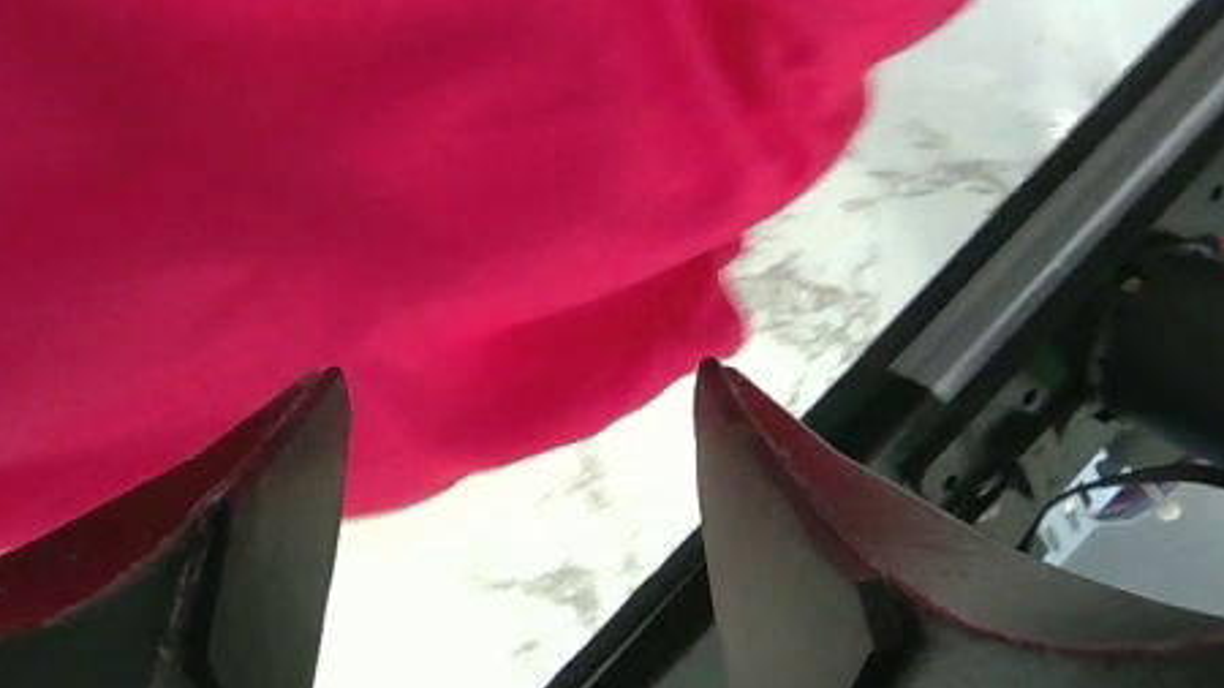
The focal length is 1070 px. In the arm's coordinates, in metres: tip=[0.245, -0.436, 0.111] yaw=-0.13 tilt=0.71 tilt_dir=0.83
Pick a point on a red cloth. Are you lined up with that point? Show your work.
Red cloth: at (180, 6)
Where the gripper would land if lowered vertically: (358, 258)
Gap right in the image ≈ -0.027 m
Gap up in the image ≈ 0.048 m
Image right, in the arm's axes = (cos(yaw), sin(yaw)) = (cos(-0.13), sin(-0.13)) = (0.992, -0.130)
Image up, in the arm's axes = (-sin(yaw), cos(yaw)) = (0.130, 0.992)
Move = gap right · image right + gap up · image up = -0.027 · (0.992, -0.130) + 0.048 · (0.130, 0.992) = (-0.021, 0.051) m
New position = tip + move = (0.245, -0.436) + (-0.021, 0.051) = (0.224, -0.385) m
Length of the move = √((-0.021)² + 0.051²) = 0.055 m
Lined up (within 0.02 m)? 0.055 ≥ 0.02, so no
